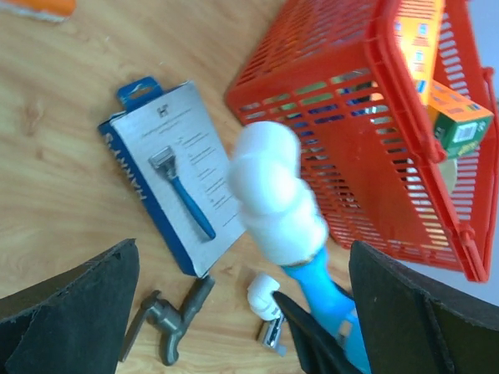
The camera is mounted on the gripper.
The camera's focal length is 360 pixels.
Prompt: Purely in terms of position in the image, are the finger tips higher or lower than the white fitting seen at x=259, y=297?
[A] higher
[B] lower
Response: A

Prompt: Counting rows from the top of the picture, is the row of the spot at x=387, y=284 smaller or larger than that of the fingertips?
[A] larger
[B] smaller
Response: A

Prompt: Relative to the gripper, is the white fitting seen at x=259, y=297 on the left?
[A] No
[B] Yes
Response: A

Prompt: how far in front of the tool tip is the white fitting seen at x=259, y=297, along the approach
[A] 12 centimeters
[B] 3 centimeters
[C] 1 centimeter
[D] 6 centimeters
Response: A

